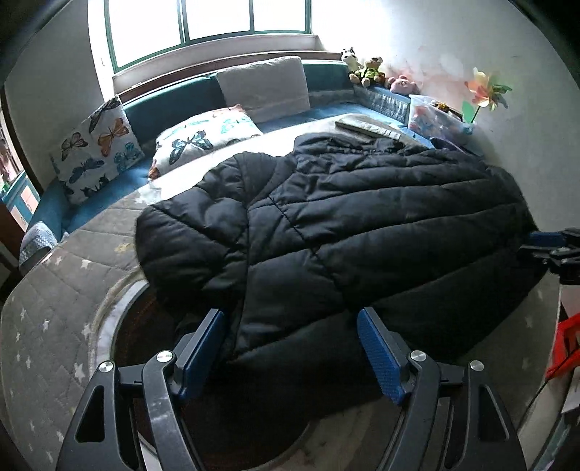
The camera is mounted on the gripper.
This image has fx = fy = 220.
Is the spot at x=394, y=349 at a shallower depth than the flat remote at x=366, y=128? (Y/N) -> Y.
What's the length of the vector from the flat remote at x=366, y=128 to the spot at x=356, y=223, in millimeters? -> 439 mm.
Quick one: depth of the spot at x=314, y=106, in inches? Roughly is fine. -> 50 in.
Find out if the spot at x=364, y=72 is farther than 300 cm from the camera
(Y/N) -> N.
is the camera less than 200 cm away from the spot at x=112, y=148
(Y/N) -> Y.
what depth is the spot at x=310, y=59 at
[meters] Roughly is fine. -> 1.16 m.
